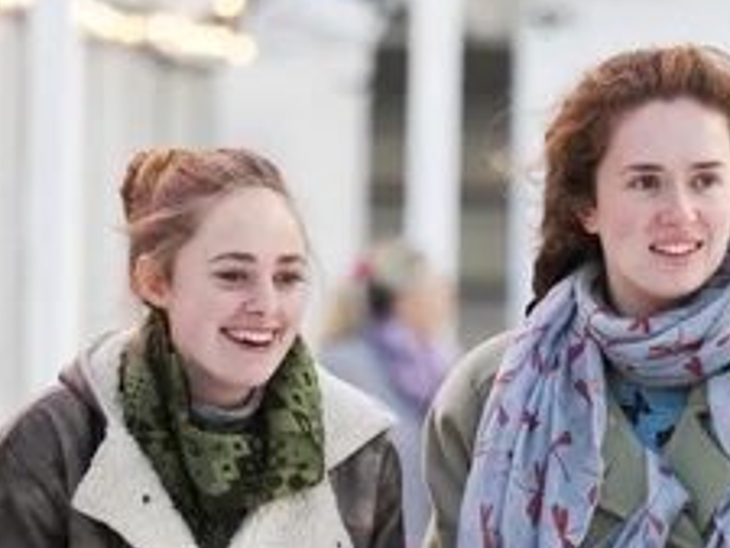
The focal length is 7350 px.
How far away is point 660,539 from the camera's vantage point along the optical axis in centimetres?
772

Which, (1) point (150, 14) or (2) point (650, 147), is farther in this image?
(1) point (150, 14)

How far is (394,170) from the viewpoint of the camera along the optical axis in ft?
139

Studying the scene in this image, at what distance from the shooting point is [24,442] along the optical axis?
8.60m

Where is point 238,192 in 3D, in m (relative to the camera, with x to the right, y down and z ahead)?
(-0.15, -0.10, 8.83)

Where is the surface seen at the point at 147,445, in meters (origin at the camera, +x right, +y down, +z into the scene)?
(-0.25, 0.20, 8.61)

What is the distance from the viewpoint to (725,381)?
778 cm

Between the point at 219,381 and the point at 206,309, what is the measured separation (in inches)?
5.0

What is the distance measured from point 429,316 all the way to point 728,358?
37.4ft

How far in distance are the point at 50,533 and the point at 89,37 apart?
56.2 ft

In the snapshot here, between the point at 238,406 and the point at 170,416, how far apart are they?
117 mm

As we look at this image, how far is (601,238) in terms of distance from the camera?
27.0 feet

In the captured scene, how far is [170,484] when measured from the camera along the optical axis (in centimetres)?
859

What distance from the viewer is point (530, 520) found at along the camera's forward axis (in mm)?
7909

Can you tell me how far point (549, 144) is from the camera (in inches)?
331

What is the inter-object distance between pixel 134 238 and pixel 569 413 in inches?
46.8

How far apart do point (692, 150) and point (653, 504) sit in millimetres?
494

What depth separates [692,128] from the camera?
8.10 metres

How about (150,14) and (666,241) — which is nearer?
(666,241)

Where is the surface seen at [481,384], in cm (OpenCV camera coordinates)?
(13, 13, 836)
